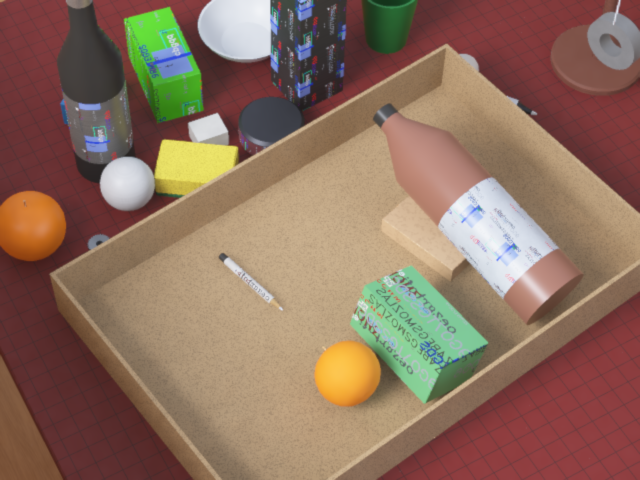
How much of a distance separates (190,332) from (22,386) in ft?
0.659

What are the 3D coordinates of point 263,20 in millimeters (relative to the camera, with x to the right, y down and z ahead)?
(-78, -302, 1947)

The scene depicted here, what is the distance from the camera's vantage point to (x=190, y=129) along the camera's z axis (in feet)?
5.949

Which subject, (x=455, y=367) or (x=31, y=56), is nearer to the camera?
(x=455, y=367)

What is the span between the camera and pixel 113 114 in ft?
5.544

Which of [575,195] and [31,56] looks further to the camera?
[31,56]

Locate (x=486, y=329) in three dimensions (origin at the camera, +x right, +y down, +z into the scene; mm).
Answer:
(196, 105, 1661)

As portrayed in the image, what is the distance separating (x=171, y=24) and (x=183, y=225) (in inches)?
11.77

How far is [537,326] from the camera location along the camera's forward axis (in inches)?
65.56

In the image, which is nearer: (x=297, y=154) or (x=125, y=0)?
(x=297, y=154)

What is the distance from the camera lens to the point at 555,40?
76.60 inches

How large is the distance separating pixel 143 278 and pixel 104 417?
19.0 centimetres

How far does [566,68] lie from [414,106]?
0.705 feet

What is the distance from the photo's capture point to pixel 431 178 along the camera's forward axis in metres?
1.649

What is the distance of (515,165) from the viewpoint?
180.9 centimetres

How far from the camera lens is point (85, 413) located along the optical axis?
5.215ft

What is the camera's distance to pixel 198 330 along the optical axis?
165.4 centimetres
